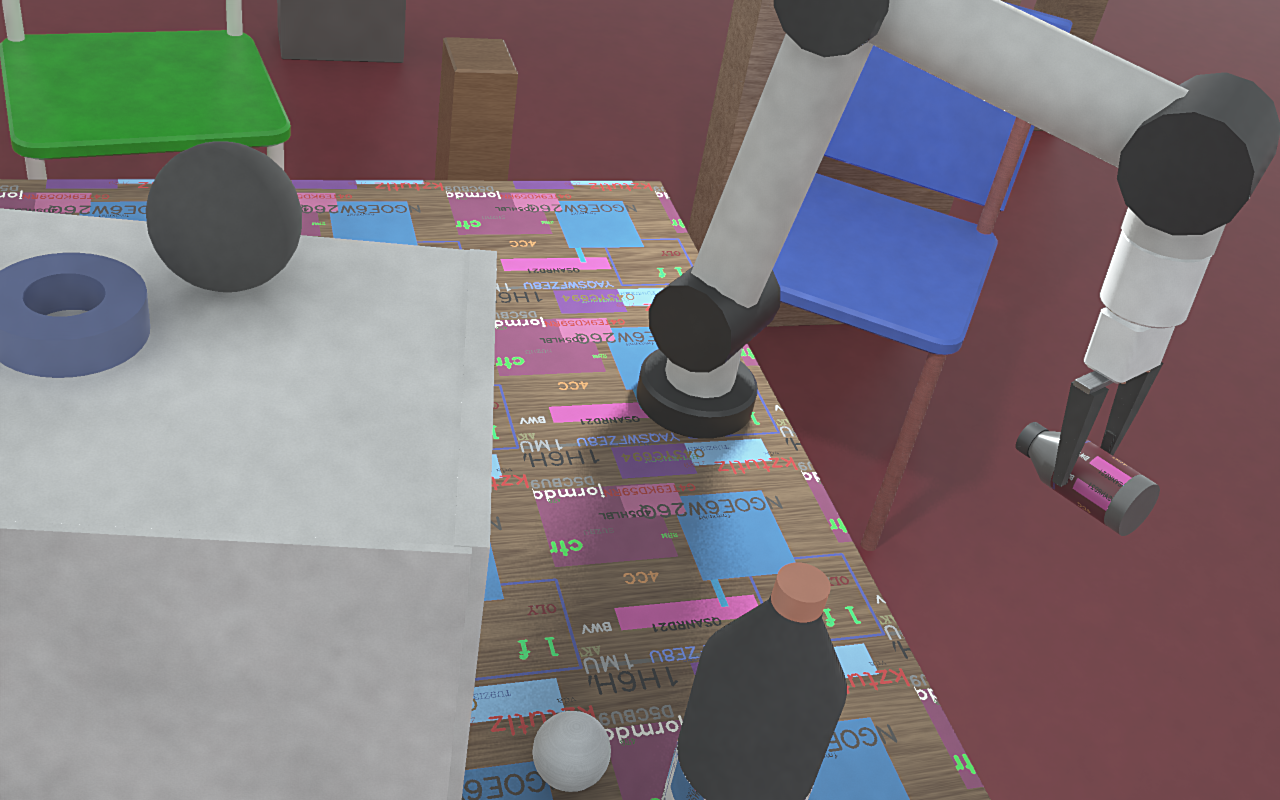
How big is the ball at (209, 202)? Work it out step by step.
True size ~ 6.4 cm
Endpoints: (169, 161), (278, 271)
Apparent size = sqrt((278 - 169)**2 + (271 - 161)**2) = 155 px
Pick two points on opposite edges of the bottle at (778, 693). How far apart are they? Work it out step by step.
True size ~ 8.6 cm
Endpoints: (696, 671), (841, 711)
Apparent size = sqrt((841 - 696)**2 + (711 - 671)**2) = 150 px
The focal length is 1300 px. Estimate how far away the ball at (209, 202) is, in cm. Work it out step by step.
Depth = focal length * true size / apparent size = 1300 * 6.4 / 155 = 53.7 cm
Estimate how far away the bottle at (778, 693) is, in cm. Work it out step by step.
Depth = focal length * true size / apparent size = 1300 * 8.6 / 150 = 74.5 cm
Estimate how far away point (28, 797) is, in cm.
56.2
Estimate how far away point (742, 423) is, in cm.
130.6
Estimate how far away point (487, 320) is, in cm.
60.8
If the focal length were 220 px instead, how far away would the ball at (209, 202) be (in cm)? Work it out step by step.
Depth = focal length * true size / apparent size = 220 * 6.4 / 155 = 9.1 cm
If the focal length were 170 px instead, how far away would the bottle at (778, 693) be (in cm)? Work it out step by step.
Depth = focal length * true size / apparent size = 170 * 8.6 / 150 = 9.7 cm
